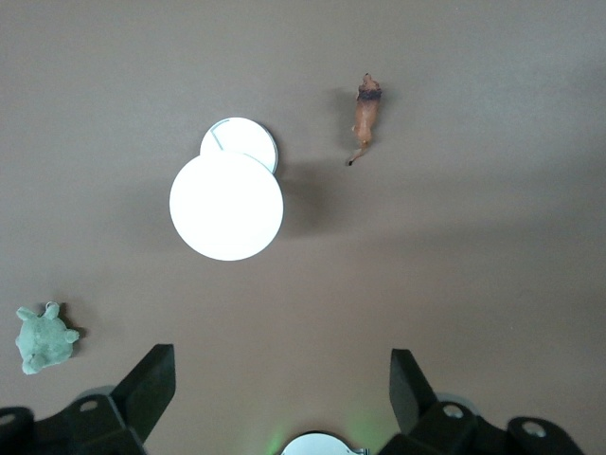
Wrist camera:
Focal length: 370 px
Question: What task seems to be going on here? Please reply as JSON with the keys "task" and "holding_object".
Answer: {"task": "a gripper is positioned over a surface with a few small objects, possibly about to pick one up", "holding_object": false}

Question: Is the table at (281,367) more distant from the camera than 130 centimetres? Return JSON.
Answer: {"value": false}

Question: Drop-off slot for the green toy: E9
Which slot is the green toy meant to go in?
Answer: Slot E9

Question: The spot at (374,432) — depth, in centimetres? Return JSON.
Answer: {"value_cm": 70.8}

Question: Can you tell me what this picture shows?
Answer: It looks down past two black gripper fingers at a plain greyish surface holding a small brown animal figure, a mint-green toy, bright white rounded objects and another white rounded item at the bottom edge.

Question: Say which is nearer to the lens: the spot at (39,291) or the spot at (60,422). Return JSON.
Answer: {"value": "spot at (60,422)"}

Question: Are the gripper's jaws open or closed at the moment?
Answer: Open, spread wide apart

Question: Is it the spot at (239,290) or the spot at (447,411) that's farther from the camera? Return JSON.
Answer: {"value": "spot at (239,290)"}

